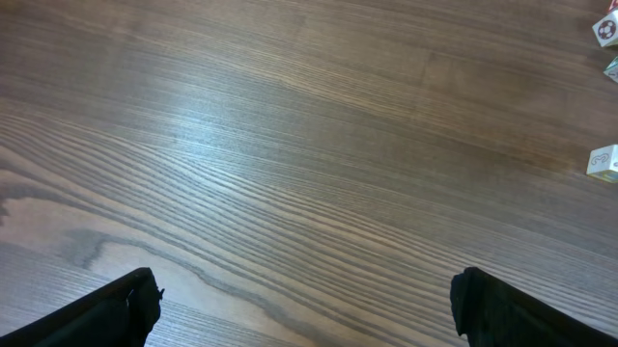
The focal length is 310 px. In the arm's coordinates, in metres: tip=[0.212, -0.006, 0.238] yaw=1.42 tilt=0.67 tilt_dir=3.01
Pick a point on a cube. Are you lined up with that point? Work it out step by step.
Cube: pixel (603, 155)
Spot straight below the gripper: (310, 254)
Error right in the image ≈ 0.326 m
Error up in the image ≈ 0.110 m
Image right, in the arm's axes = (cos(yaw), sin(yaw)) = (cos(1.42), sin(1.42)) = (0.150, 0.989)
Image up, in the arm's axes = (-sin(yaw), cos(yaw)) = (-0.989, 0.150)
Move = error right × image right + error up × image up = 0.326 × (0.150, 0.989) + 0.110 × (-0.989, 0.150) = (-0.060, 0.339) m
Target = tip + move = (0.212, -0.006) + (-0.060, 0.339) = (0.152, 0.333) m
Distance to move = √((-0.060)² + 0.339²) = 0.344 m
Lined up (within 0.02 m)? 0.344 ≥ 0.02, so no
